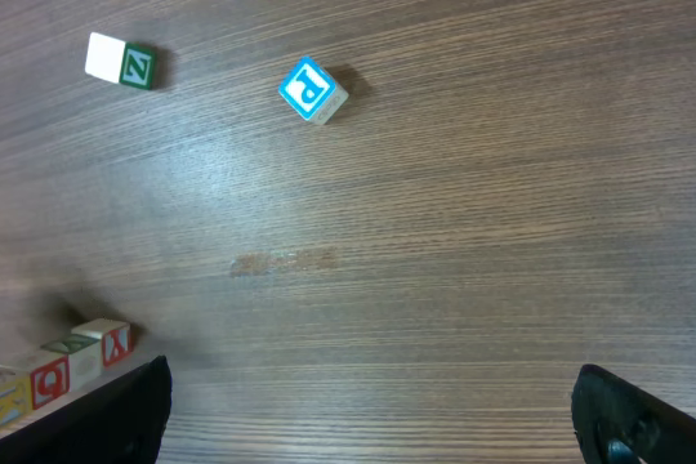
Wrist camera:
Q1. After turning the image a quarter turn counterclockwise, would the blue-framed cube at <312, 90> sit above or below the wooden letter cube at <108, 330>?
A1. Above.

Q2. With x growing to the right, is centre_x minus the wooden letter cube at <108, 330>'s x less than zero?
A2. No.

